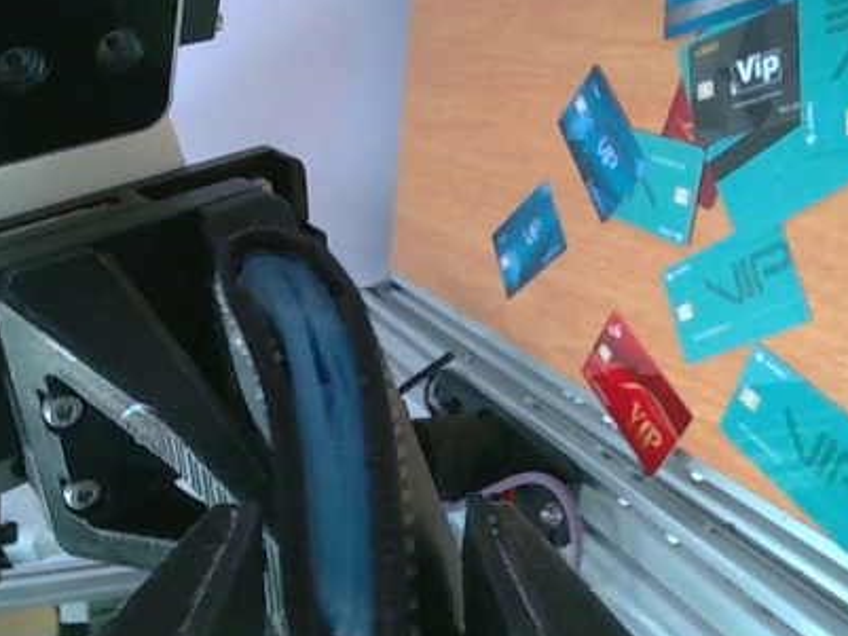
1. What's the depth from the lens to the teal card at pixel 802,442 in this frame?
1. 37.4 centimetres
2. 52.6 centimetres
1
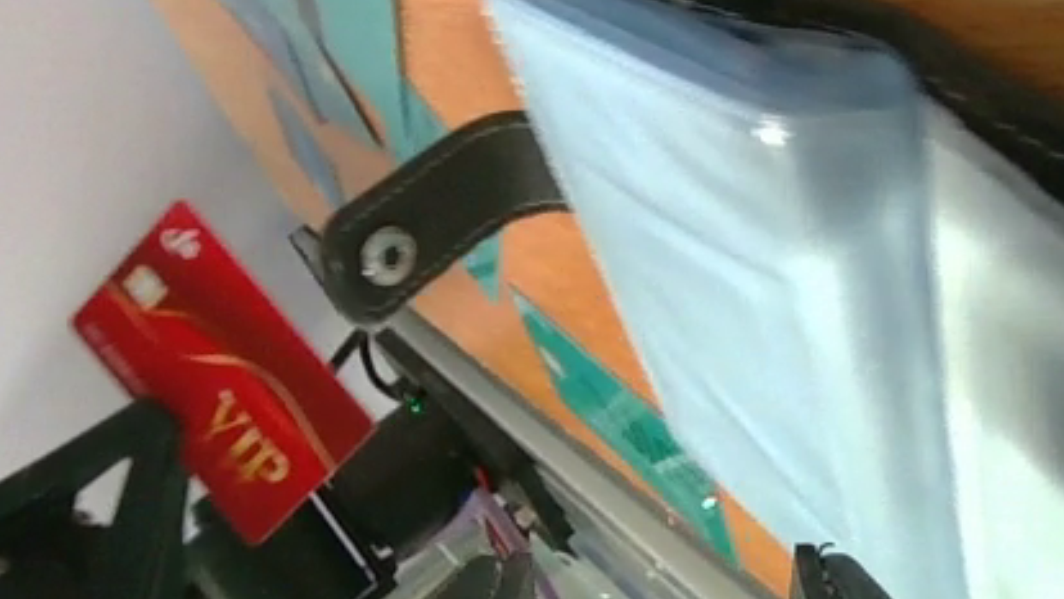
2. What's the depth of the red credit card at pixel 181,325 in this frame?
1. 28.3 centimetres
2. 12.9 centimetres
1
